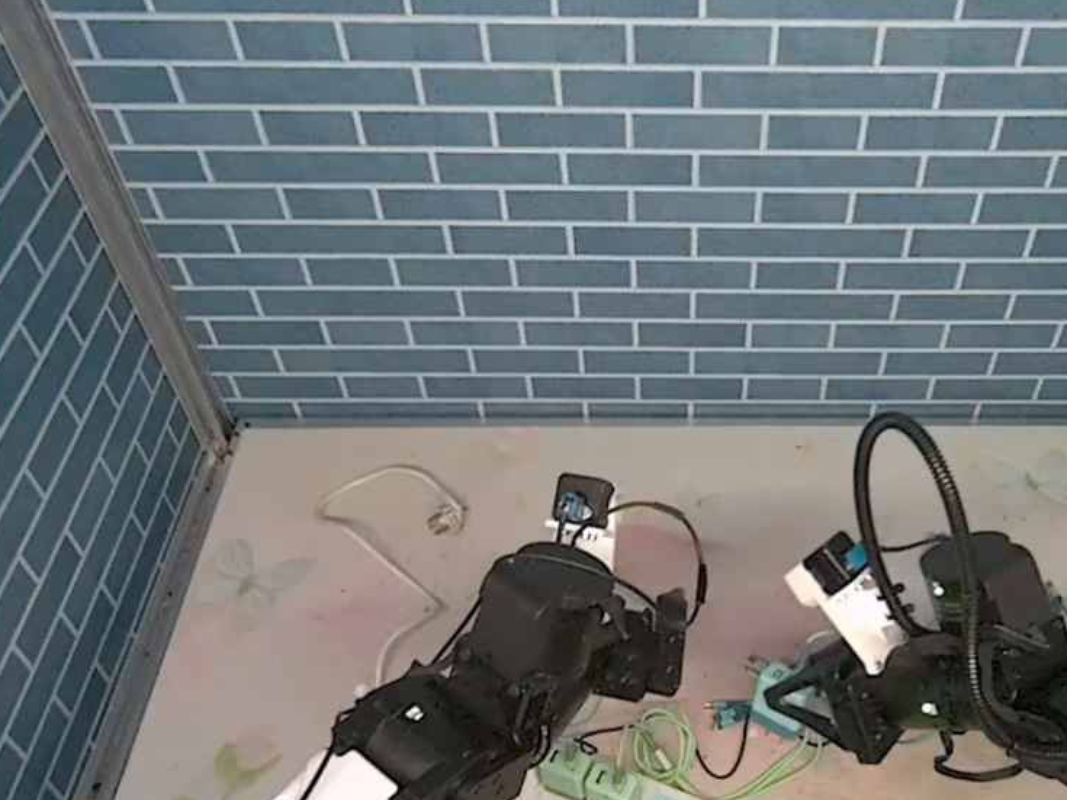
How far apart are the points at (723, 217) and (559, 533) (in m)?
0.530
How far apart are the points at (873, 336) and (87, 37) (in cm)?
79.9
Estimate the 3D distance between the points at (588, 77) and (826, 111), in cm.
21.9
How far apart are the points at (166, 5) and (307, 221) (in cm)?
22.2
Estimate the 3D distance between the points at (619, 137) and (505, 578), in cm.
58.6
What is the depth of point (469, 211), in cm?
106.4
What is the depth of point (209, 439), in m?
1.259
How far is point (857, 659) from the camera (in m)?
0.719
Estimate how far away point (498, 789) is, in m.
0.562
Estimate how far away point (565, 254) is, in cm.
110.1
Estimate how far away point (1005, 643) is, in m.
0.635
